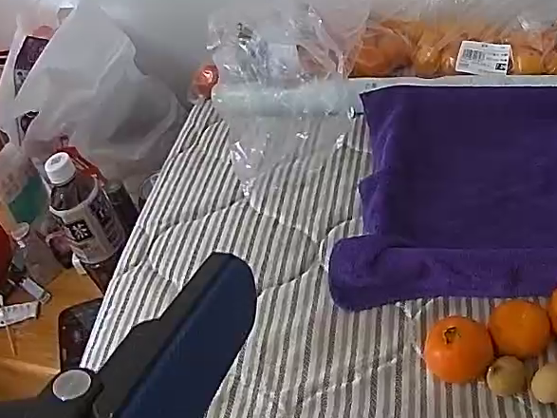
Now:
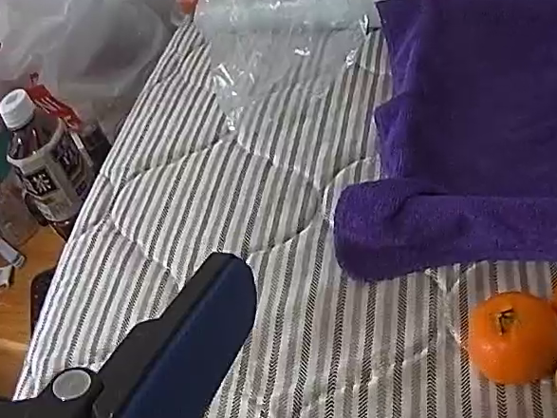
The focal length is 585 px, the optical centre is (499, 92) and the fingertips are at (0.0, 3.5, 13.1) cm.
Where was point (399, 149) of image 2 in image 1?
[377, 213]
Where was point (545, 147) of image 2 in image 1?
[492, 212]
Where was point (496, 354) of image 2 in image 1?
[443, 360]
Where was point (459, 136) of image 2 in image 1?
[425, 202]
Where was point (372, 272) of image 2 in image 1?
[356, 303]
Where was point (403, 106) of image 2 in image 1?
[381, 180]
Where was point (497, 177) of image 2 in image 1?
[453, 234]
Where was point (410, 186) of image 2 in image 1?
[385, 240]
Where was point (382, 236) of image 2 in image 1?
[364, 276]
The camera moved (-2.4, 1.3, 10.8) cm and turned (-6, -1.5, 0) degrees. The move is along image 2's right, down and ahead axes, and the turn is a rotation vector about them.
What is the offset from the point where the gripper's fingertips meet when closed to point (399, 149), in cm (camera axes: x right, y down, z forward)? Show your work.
Match in image 1: (377, 213)
Lens distortion: small
Corrected for the turn = (377, 213) rotated by (6, 1.5, 0) degrees = (395, 150)
Disparity in x = 395 − 399 = -4 px, too small to triangulate
Depth by eye ≈ 31.3 cm
Right of the camera = (x − centre x) × depth / focal length = (399 − 499) × 31.3 / 585 = -5.4 cm
Down from the camera = (y − centre y) × depth / focal length = (149 − 92) × 31.3 / 585 = 3.0 cm
Offset = (right, down, depth) − fingertips = (-5.4, 3.0, 31.3) − (0.0, 3.5, 13.1) = (-5.4, -0.5, 18.2) cm
If I closed now, would that point be between the fingertips? no
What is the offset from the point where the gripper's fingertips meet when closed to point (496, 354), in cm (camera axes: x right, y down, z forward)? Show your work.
Match in image 1: (443, 360)
Lens distortion: too large to triangulate
Depth by eye ≈ 23.0 cm
Right of the camera ≈ -0.2 cm
Down from the camera ≈ 11.1 cm
Offset = (right, down, depth) − fingertips = (-0.2, 11.1, 23.0) − (0.0, 3.5, 13.1) = (-0.2, 7.6, 9.9) cm
If I closed now, would that point be between the fingertips? no
